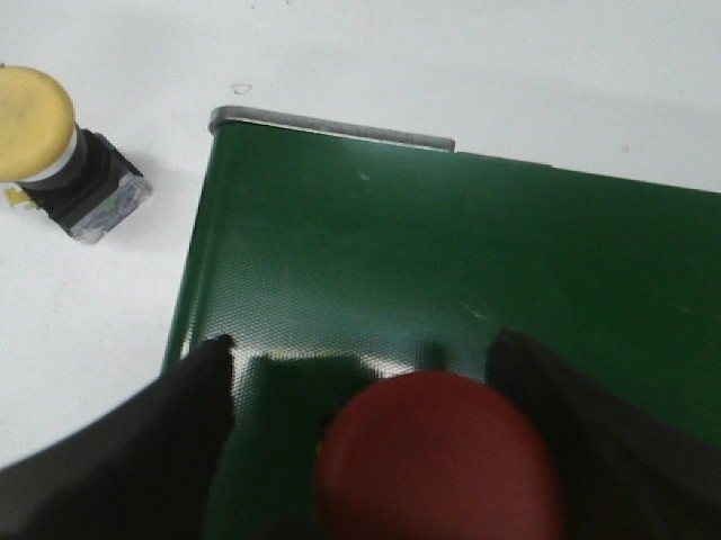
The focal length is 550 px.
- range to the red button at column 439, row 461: 88mm
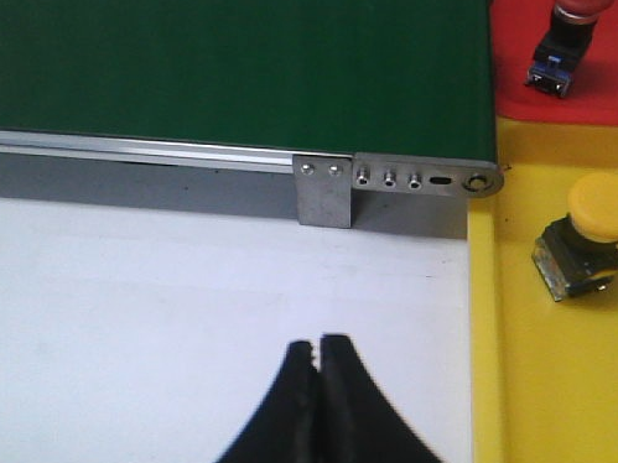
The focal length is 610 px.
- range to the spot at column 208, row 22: 392mm
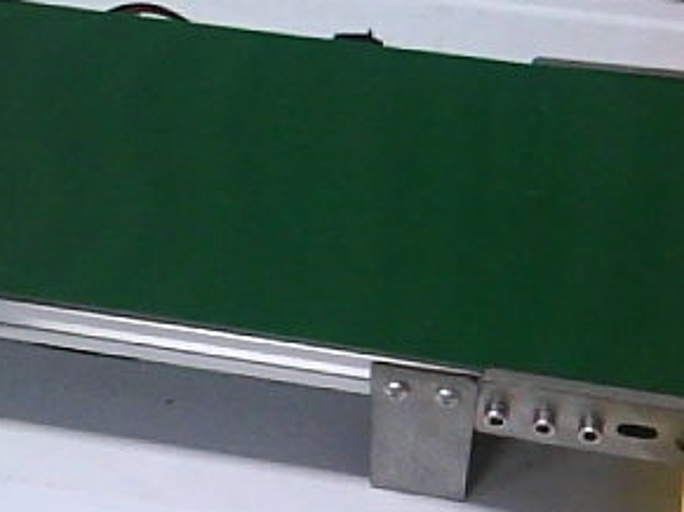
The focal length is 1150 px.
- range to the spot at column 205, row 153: 411mm
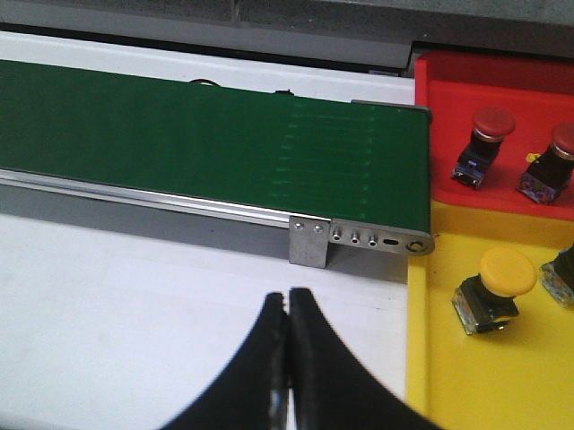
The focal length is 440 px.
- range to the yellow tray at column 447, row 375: 335mm
